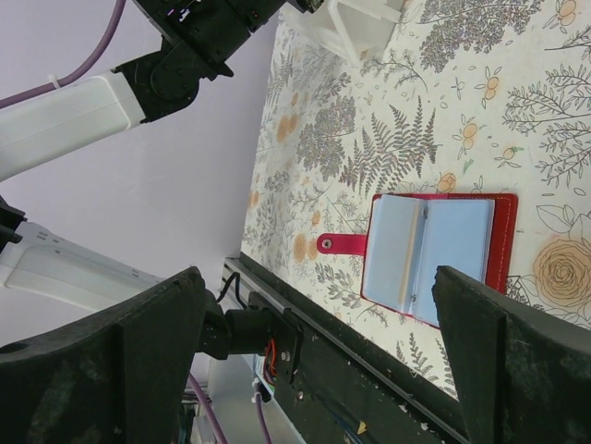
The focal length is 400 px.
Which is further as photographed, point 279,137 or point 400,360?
point 279,137

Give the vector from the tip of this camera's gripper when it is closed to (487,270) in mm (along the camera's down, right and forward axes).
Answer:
(13, 120, 111)

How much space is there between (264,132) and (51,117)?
0.396m

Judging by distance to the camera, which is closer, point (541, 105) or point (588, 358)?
point (588, 358)

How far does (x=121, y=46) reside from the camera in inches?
29.05

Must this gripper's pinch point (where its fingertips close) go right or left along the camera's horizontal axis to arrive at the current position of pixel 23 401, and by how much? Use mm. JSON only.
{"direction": "left", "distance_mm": 50}

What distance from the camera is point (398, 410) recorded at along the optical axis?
1.077 ft

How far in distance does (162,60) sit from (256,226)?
36.4 cm

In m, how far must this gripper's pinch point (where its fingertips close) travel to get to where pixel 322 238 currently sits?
0.254

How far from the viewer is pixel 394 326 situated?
34.7 cm

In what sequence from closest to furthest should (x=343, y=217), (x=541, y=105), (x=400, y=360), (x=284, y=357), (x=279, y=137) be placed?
(x=541, y=105), (x=400, y=360), (x=343, y=217), (x=284, y=357), (x=279, y=137)

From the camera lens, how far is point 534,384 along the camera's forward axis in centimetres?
7.5

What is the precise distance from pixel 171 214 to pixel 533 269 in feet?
2.298

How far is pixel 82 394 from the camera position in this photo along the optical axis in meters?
0.076

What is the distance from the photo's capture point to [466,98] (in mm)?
304

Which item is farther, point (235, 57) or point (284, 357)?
point (235, 57)

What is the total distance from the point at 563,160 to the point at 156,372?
0.243 meters

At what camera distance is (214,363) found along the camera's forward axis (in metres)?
0.847

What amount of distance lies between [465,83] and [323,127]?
0.778 ft

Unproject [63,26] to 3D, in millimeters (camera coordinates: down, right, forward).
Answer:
(-331, -392, 700)

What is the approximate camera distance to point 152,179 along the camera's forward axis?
792 mm

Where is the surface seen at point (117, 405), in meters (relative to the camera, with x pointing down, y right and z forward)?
(0.040, -0.038, 0.088)

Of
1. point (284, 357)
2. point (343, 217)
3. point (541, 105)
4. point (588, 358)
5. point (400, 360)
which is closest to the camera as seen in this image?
point (588, 358)

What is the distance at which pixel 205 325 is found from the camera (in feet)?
1.679

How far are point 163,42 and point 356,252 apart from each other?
11.15 inches

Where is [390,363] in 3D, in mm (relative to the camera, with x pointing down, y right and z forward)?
(127, 85, 350)

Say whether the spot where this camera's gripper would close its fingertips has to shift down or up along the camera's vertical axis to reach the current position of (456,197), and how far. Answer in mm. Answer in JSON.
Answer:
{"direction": "up", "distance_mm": 39}
